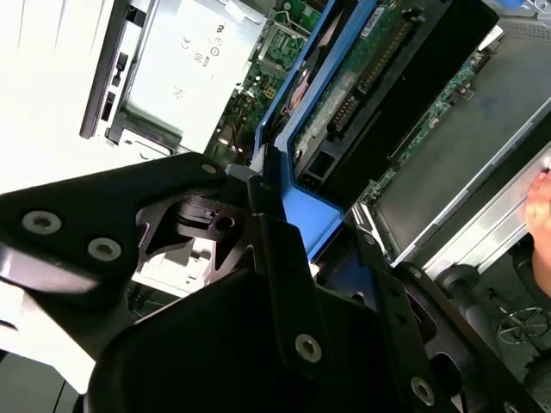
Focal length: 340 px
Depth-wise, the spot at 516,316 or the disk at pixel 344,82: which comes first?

disk at pixel 344,82

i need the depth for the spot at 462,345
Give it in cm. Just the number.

9.8

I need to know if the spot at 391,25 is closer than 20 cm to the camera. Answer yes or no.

Yes.

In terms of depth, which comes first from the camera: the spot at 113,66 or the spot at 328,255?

spot at 328,255

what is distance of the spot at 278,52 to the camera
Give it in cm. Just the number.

39.4

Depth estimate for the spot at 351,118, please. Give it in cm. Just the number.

12.0

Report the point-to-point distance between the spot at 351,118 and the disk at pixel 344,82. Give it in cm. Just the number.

1.8

